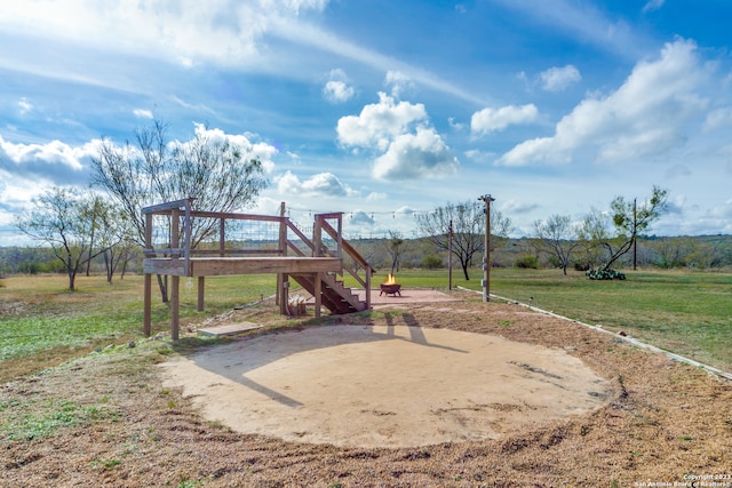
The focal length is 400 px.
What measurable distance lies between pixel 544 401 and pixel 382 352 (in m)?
2.73

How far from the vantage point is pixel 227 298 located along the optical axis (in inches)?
637

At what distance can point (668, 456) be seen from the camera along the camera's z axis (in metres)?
3.15

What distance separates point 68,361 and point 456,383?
6.49m

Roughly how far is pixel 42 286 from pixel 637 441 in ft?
98.8

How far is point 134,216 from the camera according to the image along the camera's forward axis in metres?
15.3

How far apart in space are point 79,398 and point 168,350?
2.39 meters

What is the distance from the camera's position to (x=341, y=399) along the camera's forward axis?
14.2ft

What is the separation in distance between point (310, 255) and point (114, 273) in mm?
35908

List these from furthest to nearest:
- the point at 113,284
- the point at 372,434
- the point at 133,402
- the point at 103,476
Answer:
the point at 113,284 > the point at 133,402 > the point at 372,434 > the point at 103,476

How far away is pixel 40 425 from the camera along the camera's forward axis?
3.57m

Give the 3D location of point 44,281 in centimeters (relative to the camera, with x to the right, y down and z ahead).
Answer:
(-2270, 266, 2789)

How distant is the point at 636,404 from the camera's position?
14.2 ft

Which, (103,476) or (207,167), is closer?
(103,476)

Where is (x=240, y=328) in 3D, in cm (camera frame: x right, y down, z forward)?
(-263, 178, 830)

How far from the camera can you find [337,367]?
5586 millimetres

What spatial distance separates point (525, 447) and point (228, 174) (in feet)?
52.5

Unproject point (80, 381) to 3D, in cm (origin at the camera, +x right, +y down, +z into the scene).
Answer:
(-354, 170, 491)

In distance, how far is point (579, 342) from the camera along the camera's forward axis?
7184mm

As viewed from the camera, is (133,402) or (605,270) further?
(605,270)

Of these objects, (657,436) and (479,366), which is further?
(479,366)

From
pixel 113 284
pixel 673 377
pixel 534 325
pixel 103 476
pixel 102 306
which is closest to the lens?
pixel 103 476

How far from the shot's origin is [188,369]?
18.4ft
